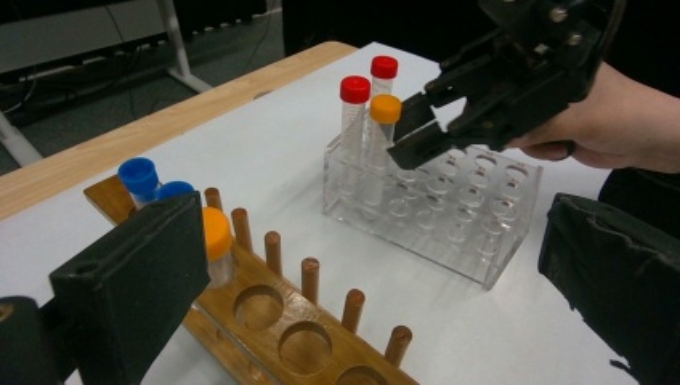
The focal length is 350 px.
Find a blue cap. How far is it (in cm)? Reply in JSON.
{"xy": [138, 175], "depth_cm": 17.2}
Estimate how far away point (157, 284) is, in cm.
6.9
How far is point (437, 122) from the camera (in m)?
0.231
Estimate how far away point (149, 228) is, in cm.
6.7
